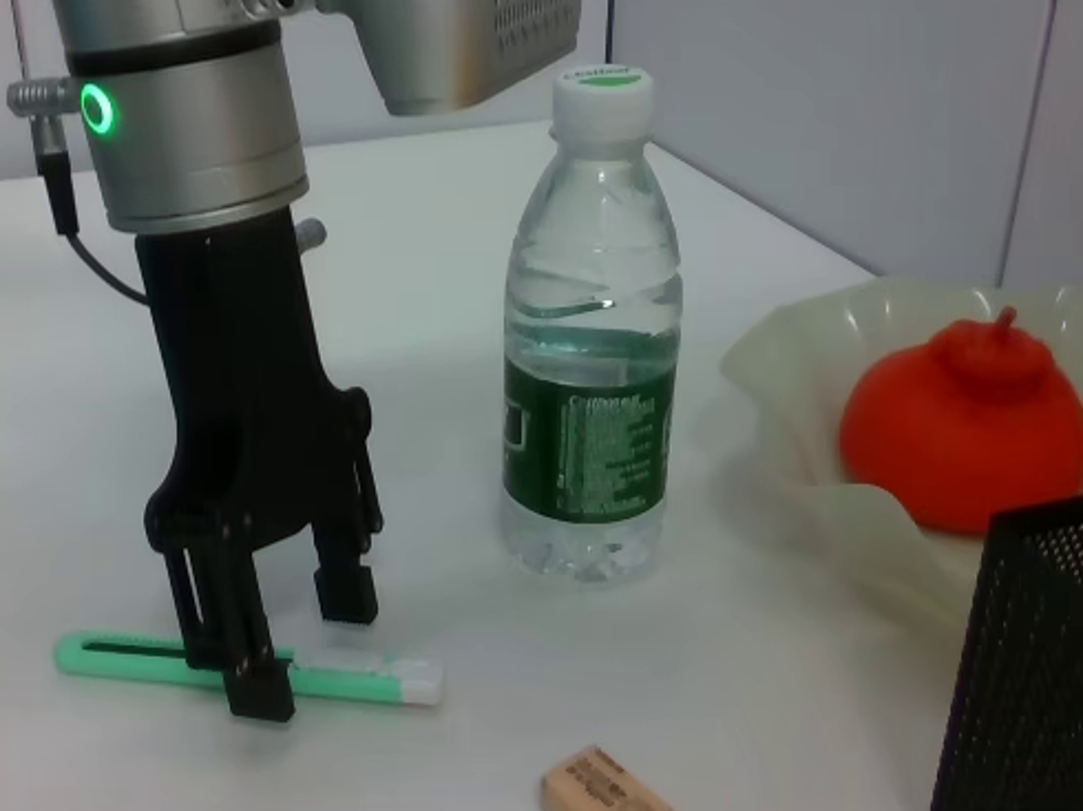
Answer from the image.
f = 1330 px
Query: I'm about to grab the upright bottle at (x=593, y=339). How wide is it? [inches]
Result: The breadth of the upright bottle at (x=593, y=339) is about 2.3 inches.
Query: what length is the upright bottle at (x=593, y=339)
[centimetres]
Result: The longest measurement of the upright bottle at (x=593, y=339) is around 17.8 centimetres.
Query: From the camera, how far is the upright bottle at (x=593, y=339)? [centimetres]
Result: The distance between the lens and the upright bottle at (x=593, y=339) is 43.2 centimetres.
